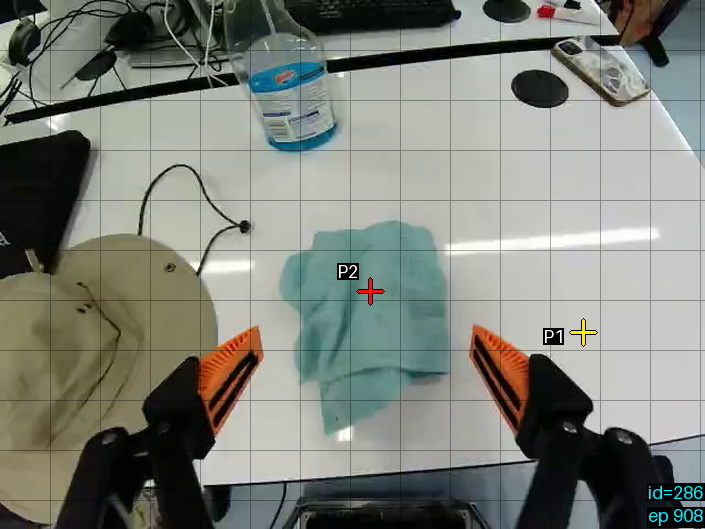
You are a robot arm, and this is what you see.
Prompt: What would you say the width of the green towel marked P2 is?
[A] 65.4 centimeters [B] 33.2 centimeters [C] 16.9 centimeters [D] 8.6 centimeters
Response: [C]

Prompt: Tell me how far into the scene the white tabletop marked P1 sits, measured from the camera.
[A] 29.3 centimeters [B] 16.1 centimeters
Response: [A]

